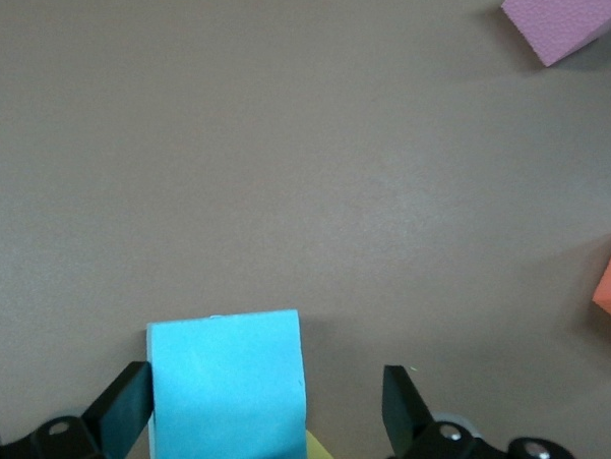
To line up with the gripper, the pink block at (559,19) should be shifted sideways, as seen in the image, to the left.
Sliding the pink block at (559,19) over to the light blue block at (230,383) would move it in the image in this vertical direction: down.
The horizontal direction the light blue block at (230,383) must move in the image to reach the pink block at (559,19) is right.
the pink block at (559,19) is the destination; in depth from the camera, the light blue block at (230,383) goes farther
